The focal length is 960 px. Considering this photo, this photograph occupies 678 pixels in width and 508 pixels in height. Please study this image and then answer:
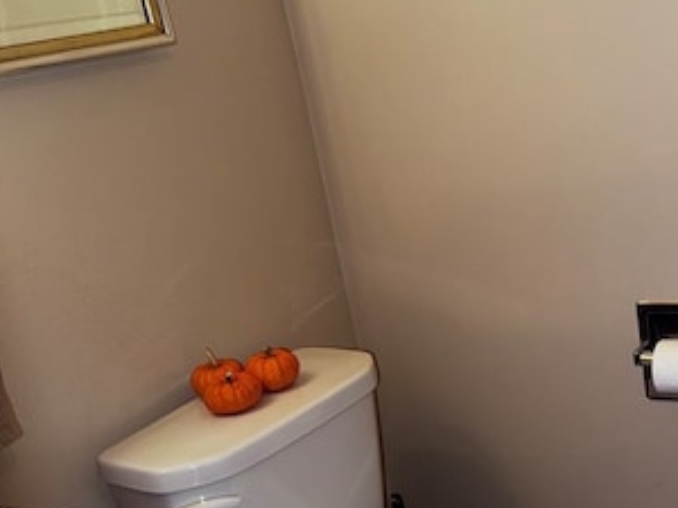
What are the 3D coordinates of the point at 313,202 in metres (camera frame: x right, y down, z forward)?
(-0.05, -0.09, 1.80)

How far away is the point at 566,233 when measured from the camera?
5.07 ft

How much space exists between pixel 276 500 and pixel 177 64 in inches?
27.7

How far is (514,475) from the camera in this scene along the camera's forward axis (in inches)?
68.9

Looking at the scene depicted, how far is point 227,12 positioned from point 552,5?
1.77 ft

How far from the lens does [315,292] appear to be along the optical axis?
1800mm

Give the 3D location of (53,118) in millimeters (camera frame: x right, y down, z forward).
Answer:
(-404, -189, 1410)

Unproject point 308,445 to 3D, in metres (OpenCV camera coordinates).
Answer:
(-0.05, 0.29, 1.41)

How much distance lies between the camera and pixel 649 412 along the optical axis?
1540 mm

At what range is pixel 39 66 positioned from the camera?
1380 millimetres

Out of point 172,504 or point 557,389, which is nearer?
point 172,504

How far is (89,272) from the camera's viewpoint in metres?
1.44

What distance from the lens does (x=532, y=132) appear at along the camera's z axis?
1536 mm

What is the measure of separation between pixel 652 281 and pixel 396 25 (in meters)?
0.59

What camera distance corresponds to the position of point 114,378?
146 cm

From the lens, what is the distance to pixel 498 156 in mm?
1585

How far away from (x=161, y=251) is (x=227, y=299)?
158mm

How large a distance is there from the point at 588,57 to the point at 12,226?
2.84ft

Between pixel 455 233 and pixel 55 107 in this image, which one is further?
pixel 455 233

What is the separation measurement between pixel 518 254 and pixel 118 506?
764mm
